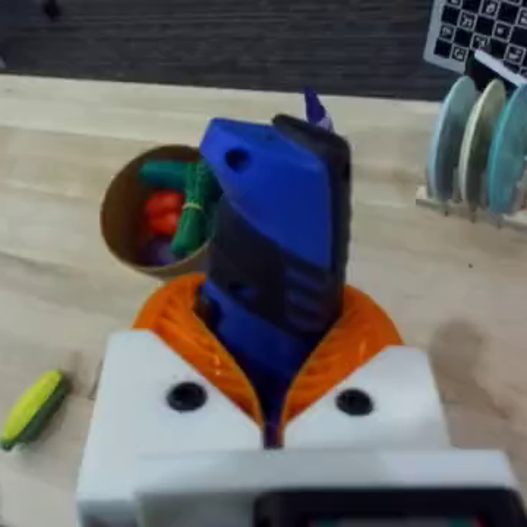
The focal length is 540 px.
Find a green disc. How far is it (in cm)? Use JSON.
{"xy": [461, 97], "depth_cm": 45.5}
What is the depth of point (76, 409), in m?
0.575
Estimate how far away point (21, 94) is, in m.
0.791
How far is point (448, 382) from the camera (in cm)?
48.0
